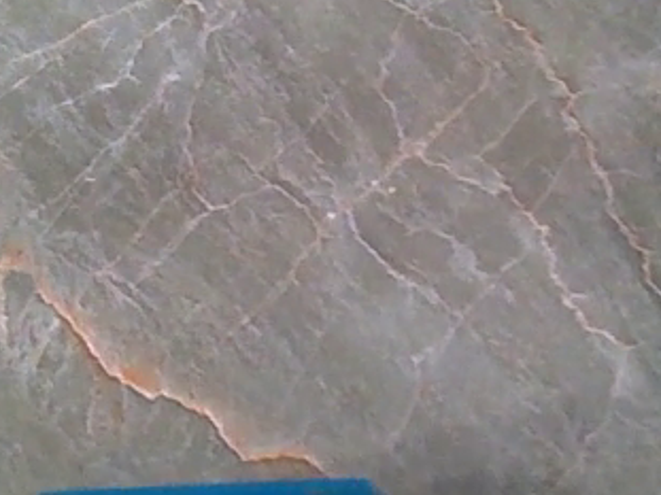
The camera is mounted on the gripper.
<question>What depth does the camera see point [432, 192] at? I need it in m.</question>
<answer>0.117 m</answer>
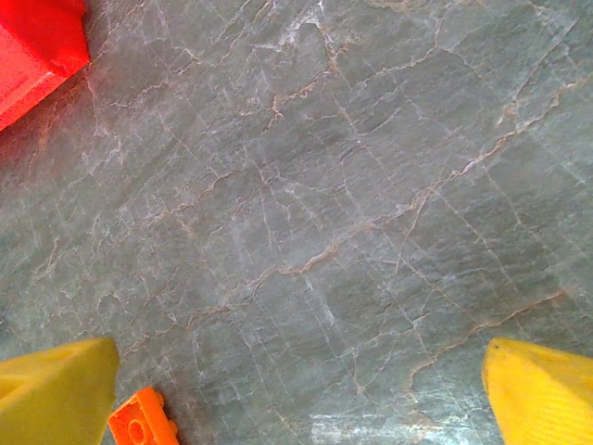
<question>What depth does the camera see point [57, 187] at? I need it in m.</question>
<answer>0.242 m</answer>
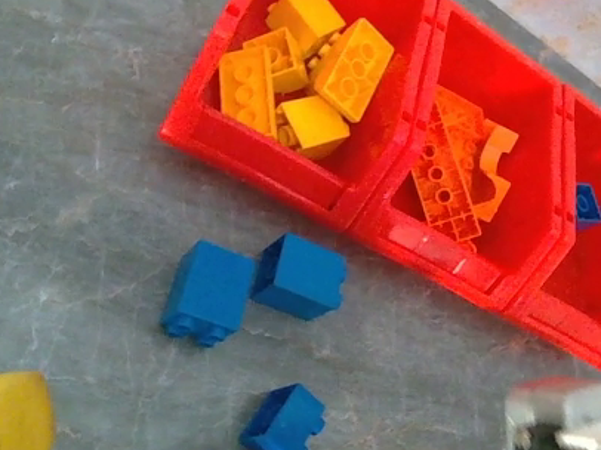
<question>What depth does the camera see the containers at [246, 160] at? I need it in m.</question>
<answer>0.320 m</answer>
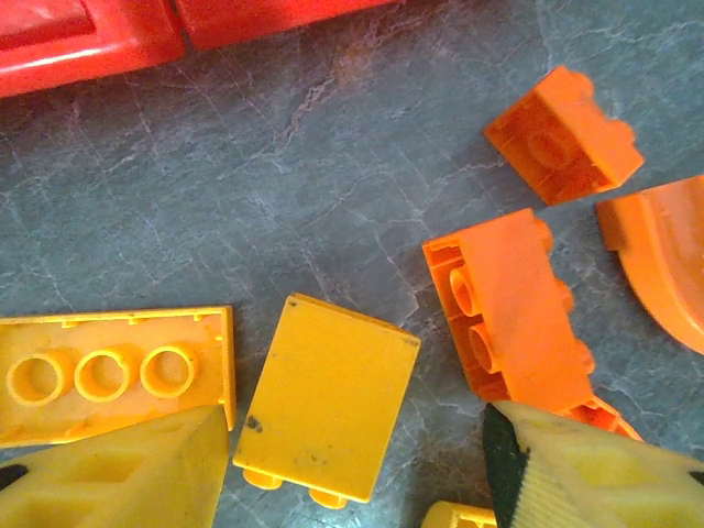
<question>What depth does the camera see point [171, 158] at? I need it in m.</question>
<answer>0.124 m</answer>
